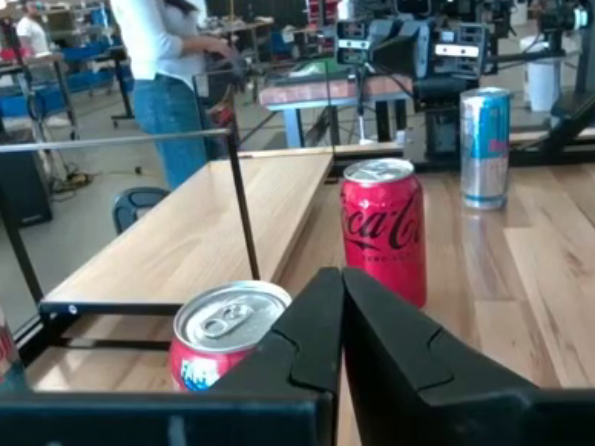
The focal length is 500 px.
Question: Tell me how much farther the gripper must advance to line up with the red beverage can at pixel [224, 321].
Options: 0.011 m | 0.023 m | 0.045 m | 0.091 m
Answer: 0.091 m

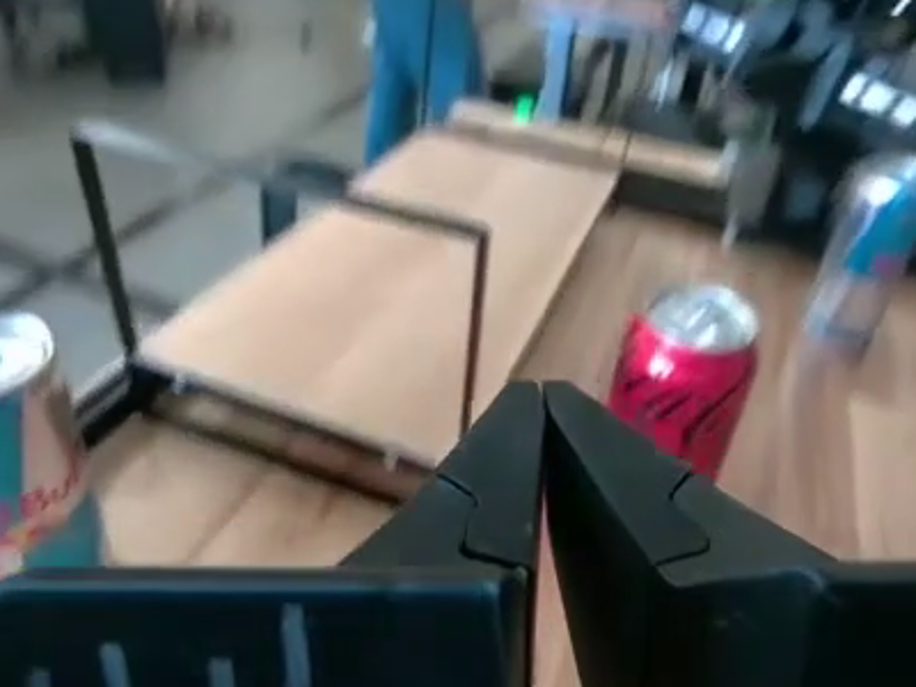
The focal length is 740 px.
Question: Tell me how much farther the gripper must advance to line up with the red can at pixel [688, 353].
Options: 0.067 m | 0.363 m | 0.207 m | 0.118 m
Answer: 0.207 m

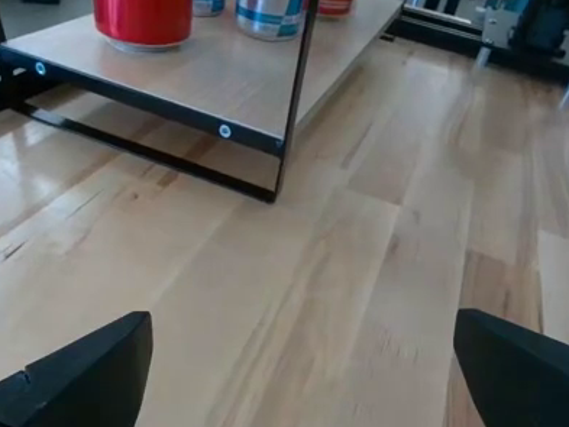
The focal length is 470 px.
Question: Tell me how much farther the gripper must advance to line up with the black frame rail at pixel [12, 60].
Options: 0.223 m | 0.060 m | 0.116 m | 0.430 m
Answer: 0.223 m

